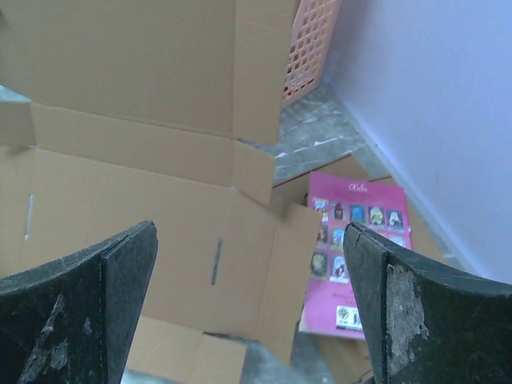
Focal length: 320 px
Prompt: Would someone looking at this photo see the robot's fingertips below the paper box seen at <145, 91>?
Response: Yes.

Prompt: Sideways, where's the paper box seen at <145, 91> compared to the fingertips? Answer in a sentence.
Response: Seen from the wrist camera, the paper box seen at <145, 91> is offset from the fingertips by 12.0 cm left.

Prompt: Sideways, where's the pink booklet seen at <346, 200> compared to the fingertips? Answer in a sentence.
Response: Seen from the wrist camera, the pink booklet seen at <346, 200> is offset from the fingertips by 11.0 cm right.

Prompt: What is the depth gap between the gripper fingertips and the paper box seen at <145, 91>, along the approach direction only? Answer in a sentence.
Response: The forward distance from the fingertips along the tool axis to the paper box seen at <145, 91> is 20.6 cm.

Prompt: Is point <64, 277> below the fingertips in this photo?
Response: Yes.

